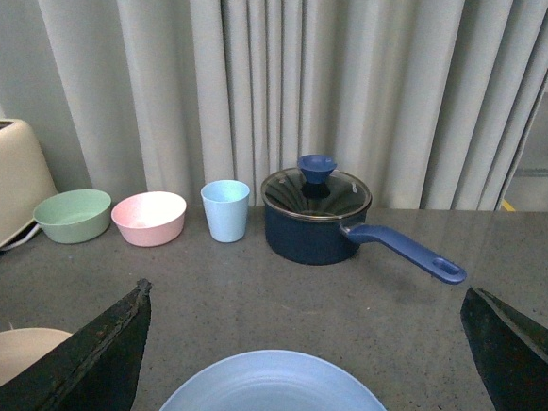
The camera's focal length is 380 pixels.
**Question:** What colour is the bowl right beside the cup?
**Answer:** Pale pink

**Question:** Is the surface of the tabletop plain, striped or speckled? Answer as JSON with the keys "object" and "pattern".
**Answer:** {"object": "tabletop", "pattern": "speckled"}

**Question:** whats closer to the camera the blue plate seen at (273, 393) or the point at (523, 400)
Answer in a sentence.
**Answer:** In the comparison between the blue plate seen at (273, 393) and the point at (523, 400), the closer to the camera is the point at (523, 400).

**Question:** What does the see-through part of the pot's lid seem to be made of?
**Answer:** Glass

